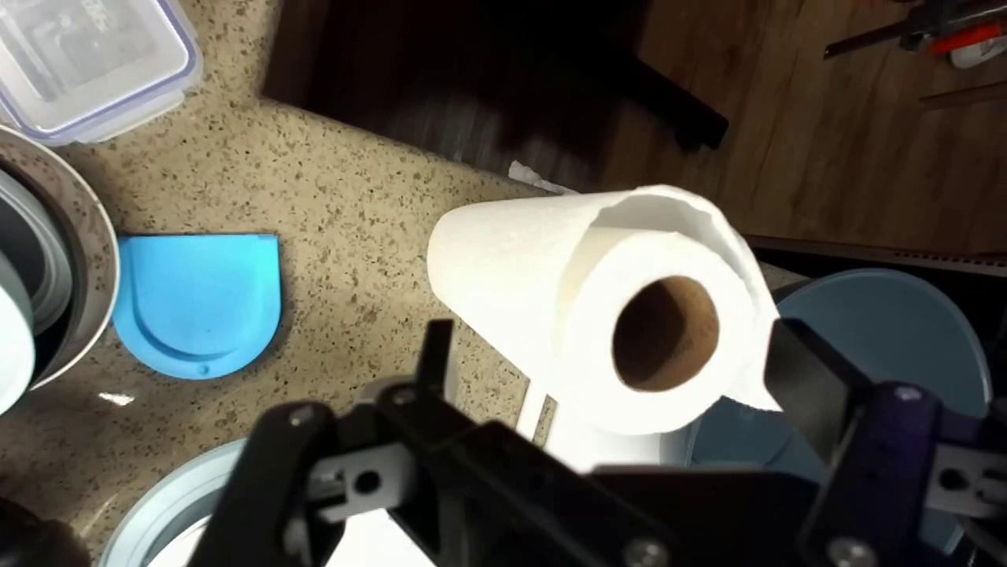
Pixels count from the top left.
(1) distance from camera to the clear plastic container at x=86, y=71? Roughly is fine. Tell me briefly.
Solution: 33cm or so.
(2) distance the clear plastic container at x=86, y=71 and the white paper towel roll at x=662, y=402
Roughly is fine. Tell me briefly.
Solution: About 36cm apart.
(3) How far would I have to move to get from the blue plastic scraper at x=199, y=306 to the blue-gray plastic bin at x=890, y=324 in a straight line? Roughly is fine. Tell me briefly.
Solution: About 54cm apart.
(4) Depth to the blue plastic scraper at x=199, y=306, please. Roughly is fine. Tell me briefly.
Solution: The depth is 41cm.
